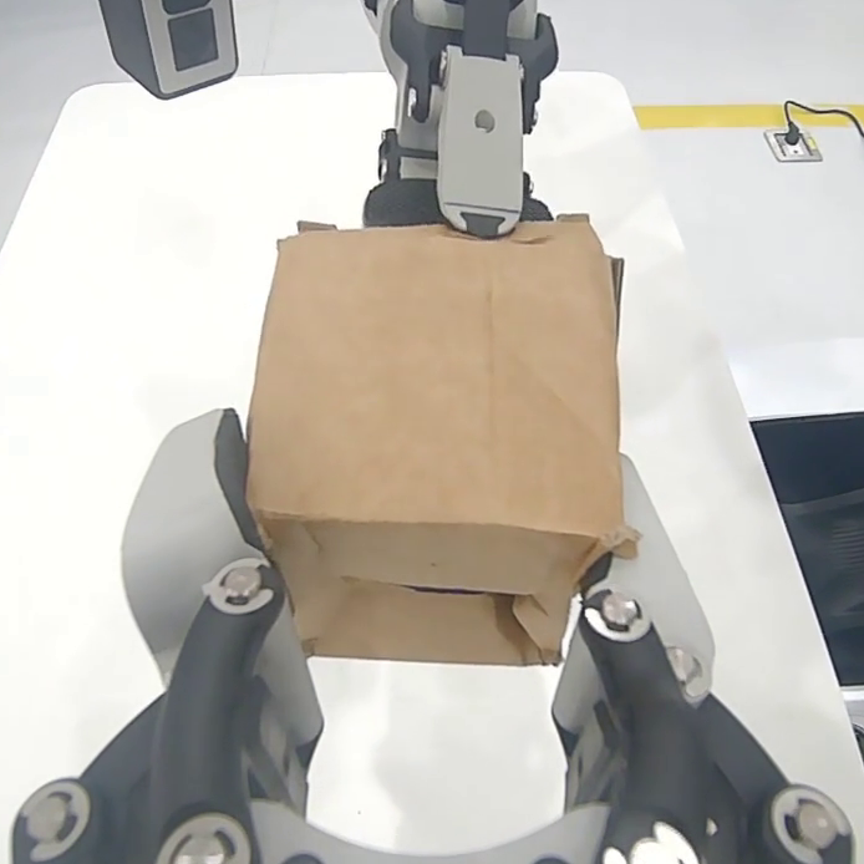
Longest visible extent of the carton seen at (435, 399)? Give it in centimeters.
9.9 cm
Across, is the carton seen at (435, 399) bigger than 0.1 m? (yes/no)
No
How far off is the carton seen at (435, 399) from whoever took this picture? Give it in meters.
0.110 m
